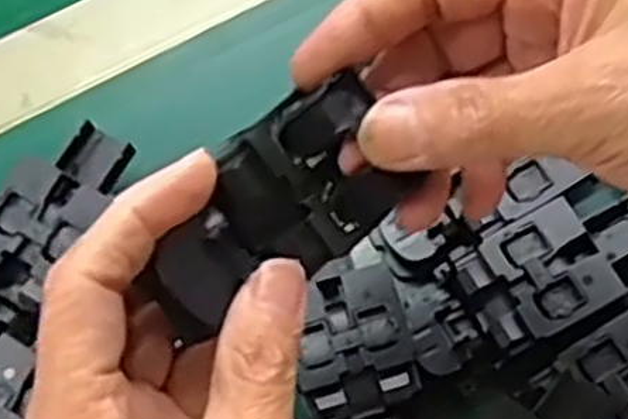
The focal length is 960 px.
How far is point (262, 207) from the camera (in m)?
0.24
